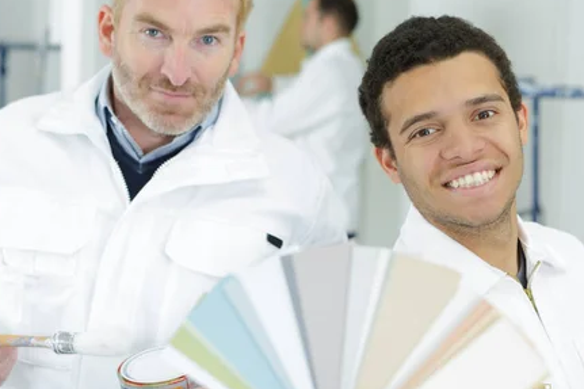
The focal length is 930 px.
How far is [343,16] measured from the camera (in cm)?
426

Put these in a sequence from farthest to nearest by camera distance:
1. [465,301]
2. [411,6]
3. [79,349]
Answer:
[411,6], [79,349], [465,301]

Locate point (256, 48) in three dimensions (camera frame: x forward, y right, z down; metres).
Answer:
(4.47, -0.17, -0.71)

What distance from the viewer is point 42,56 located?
190 inches

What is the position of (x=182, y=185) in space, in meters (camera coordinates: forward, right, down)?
(1.36, -0.16, -0.01)

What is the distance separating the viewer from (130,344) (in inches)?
52.7

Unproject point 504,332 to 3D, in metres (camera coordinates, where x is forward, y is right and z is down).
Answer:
(0.81, 0.19, 0.12)

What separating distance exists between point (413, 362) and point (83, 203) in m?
0.73

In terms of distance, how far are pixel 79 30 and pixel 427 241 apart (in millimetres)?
1377

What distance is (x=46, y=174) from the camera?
143 centimetres

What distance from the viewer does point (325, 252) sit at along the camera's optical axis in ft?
2.79

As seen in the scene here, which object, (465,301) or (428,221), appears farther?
(428,221)

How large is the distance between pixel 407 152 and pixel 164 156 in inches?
16.0

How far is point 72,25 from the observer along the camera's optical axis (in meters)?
2.32

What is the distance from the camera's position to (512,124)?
1237 mm

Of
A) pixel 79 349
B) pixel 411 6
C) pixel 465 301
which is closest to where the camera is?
pixel 465 301

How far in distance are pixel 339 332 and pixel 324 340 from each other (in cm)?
2

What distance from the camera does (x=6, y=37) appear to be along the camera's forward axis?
16.1ft

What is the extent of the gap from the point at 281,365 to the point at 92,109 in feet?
2.39

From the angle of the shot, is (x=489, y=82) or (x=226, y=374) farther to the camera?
(x=489, y=82)

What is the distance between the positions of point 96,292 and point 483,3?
3291 millimetres

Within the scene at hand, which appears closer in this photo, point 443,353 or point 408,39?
point 443,353

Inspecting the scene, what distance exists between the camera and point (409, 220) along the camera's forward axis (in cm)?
127
